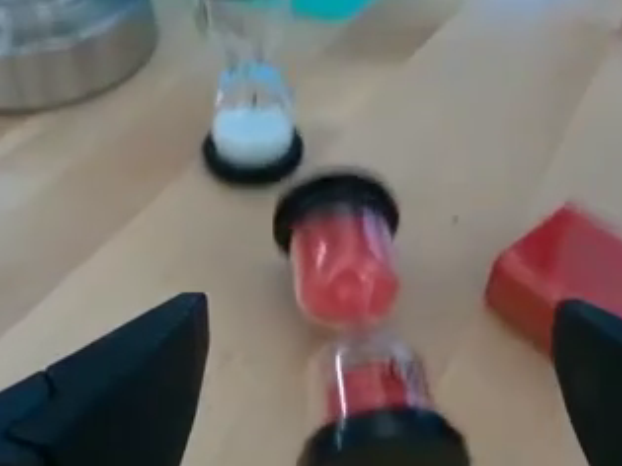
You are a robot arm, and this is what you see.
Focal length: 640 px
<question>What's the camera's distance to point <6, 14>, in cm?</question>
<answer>31.1 cm from the camera.</answer>
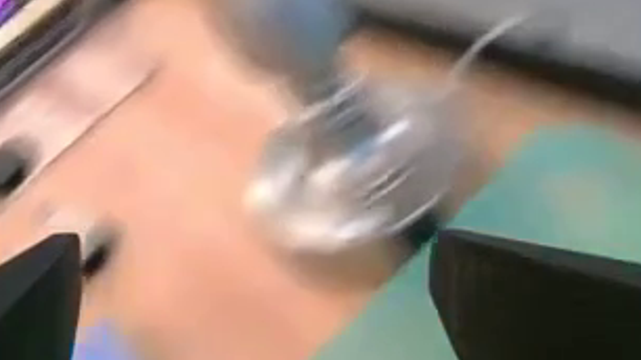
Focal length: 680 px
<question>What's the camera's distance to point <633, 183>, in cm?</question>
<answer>35.9 cm from the camera.</answer>
